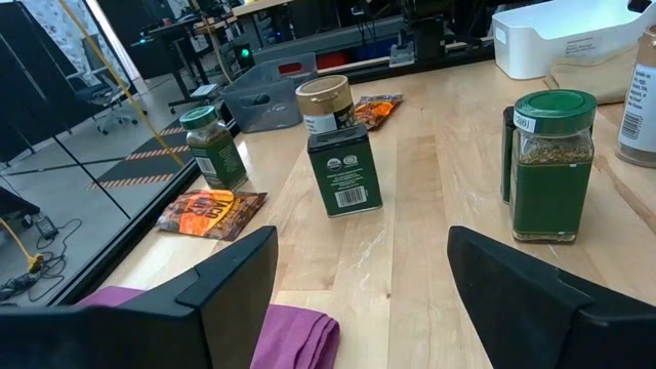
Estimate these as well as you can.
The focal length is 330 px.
(1) Taking x to grow rightward, would the offset dx = x_object - x_centre for the green-lidded jar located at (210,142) be negative or positive?
Solution: negative
(2) If you subtract the horizontal image position of the green lid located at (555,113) from that of the green-lidded jar, measured from the left edge, is the result positive?
Solution: no
(3) If the gripper swept sideways toward the green lid, which of its sides, right or left, would the gripper reach first, as seen from the camera?
Solution: left
(4) Suppose a sound pulse were emitted from the camera. Which would it hit later, the green-lidded jar or the green lid?
Solution: the green-lidded jar
